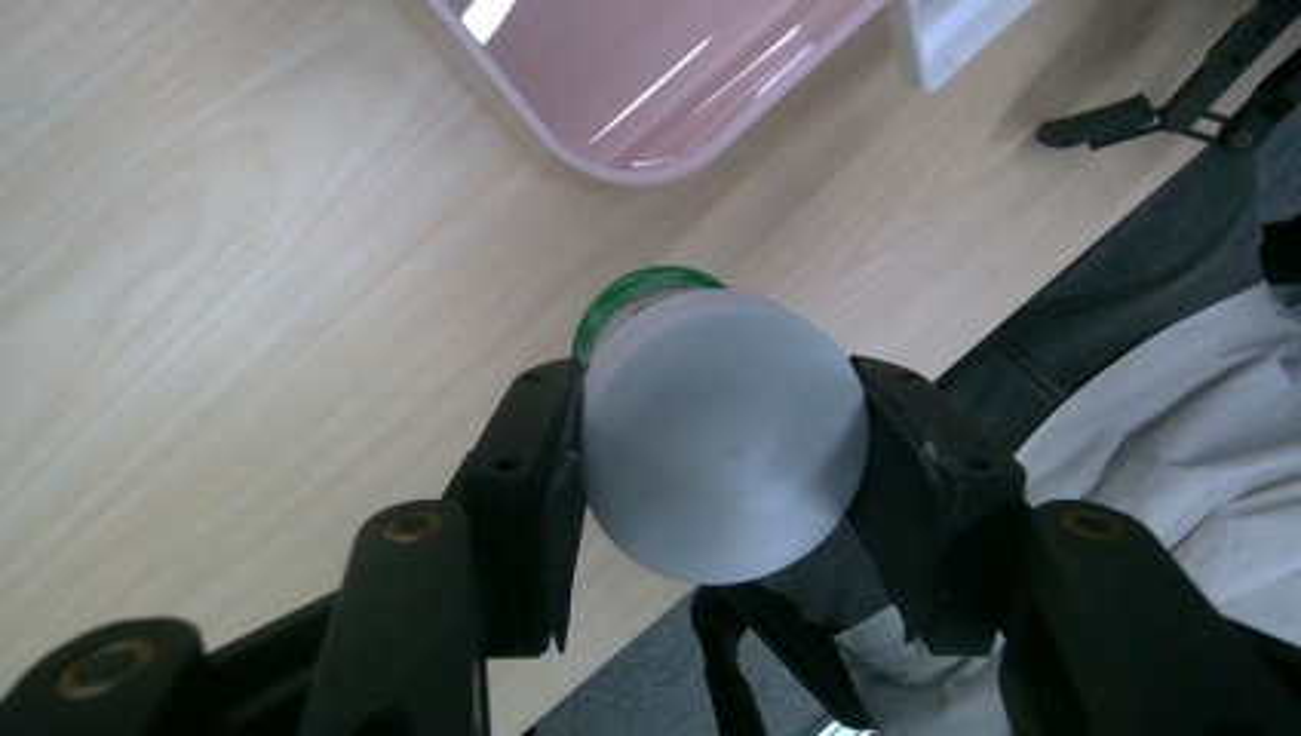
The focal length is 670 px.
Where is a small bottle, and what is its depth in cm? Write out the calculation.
Location: (725, 406)
Edges: (584, 433), (865, 413)
Size in the image = √((865 - 584)² + (433 - 413)²) = 282 px
Real size ≈ 3.7 cm
Depth = focal length · real size / size in the image = 670 · 3.7 / 282 = 8.8 cm
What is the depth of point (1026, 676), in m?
0.067
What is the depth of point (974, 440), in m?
0.077
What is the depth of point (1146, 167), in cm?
30.5
